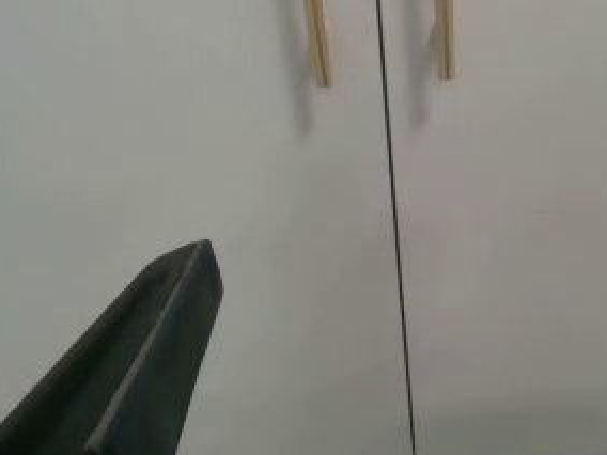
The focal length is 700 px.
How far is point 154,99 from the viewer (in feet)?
1.632

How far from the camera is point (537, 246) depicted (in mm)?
549

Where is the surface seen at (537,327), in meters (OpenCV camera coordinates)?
(0.207, 0.088, 0.595)

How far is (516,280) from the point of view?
0.567m

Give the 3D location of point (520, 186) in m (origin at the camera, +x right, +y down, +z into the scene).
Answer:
(0.164, -0.032, 0.518)

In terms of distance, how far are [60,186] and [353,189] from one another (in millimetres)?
207

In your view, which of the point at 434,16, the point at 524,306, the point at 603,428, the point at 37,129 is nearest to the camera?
the point at 434,16

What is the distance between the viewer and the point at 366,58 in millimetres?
473

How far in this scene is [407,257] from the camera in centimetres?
55.9

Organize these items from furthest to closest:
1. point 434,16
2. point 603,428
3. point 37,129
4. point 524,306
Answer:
point 603,428 > point 524,306 > point 37,129 > point 434,16

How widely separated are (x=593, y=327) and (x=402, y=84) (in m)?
0.289

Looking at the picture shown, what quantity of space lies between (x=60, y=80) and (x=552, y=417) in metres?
0.516

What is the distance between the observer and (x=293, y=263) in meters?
0.566

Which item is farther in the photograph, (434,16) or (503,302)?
(503,302)

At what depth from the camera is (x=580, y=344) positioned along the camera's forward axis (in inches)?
23.81

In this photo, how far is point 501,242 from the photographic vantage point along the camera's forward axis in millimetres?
548

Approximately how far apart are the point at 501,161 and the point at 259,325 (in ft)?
0.799

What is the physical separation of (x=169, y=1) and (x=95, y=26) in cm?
5.0

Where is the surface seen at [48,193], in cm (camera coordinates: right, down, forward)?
(-17.8, -2.3, 54.2)

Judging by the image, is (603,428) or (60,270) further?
(603,428)

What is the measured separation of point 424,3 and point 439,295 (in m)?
0.239

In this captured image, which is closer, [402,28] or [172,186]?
[402,28]

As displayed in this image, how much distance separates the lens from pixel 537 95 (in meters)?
0.479
